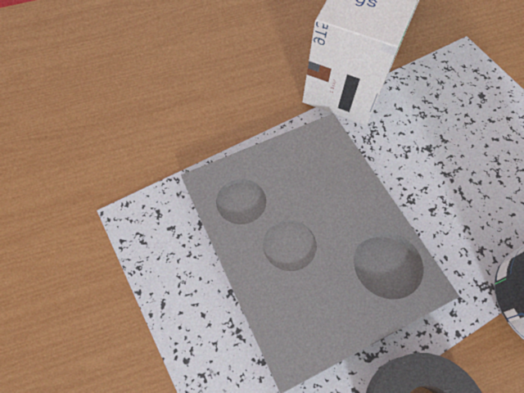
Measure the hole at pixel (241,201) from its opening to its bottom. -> 0.006m
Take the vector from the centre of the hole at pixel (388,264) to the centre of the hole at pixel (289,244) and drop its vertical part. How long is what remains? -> 0.068m
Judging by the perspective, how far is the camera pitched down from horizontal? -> 64 deg
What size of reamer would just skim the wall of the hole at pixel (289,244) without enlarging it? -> 0.037m
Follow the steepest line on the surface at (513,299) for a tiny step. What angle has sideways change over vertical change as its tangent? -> 0 deg
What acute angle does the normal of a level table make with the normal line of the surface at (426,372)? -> 0 deg
